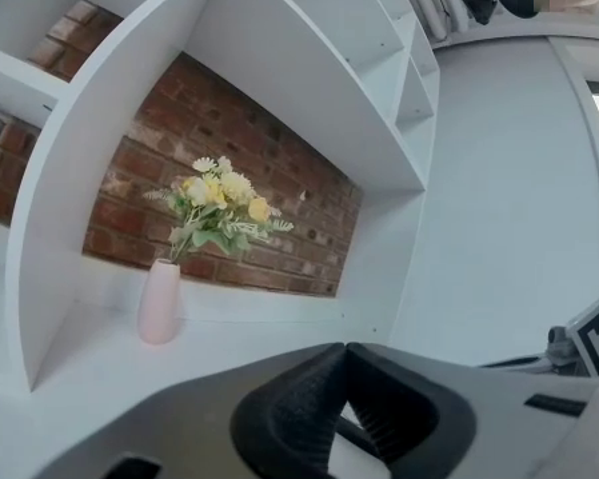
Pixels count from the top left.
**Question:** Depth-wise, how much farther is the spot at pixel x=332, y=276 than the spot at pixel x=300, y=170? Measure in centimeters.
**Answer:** 17.6

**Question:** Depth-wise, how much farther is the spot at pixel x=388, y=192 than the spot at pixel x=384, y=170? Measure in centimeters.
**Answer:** 11.2

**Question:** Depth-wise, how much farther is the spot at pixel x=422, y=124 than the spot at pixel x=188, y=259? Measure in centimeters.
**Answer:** 12.0

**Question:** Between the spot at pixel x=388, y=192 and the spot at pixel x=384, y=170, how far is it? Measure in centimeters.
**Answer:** 13.5

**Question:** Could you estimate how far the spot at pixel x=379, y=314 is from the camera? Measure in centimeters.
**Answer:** 55.4

